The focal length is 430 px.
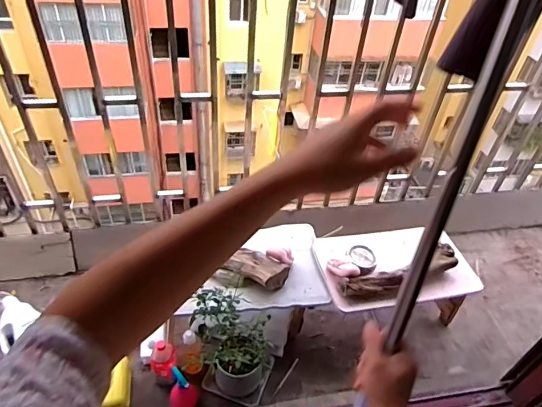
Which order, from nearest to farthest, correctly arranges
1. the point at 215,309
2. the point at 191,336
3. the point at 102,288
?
the point at 102,288, the point at 215,309, the point at 191,336

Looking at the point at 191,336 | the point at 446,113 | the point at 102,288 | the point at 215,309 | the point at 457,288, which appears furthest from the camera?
the point at 446,113

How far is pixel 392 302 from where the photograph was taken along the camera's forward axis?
1.50 m

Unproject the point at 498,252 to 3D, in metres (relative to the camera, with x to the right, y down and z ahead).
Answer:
(1.103, 0.237, 2.101)

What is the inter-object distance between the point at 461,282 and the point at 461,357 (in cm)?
30.5

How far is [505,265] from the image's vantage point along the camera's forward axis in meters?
2.05

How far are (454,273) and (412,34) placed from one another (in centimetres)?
86.5

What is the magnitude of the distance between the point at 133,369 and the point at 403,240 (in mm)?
1081

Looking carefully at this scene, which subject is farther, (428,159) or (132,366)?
(428,159)

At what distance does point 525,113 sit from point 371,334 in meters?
1.72

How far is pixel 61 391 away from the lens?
0.916ft

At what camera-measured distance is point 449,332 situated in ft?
5.83

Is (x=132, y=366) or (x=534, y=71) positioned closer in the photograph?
(x=132, y=366)

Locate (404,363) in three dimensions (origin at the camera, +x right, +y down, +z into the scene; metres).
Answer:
(0.154, 0.185, 0.497)

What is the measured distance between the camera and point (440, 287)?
1.62m

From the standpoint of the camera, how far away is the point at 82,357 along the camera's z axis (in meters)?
0.31

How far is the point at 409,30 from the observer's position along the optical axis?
1.46 m

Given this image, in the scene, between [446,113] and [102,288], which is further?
[446,113]

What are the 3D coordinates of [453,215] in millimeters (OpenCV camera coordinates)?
(910, 62, 2164)

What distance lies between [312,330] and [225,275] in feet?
1.73

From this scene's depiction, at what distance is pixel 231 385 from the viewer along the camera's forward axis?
1500 mm

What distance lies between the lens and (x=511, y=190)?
7.089 ft

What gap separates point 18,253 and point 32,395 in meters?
1.76
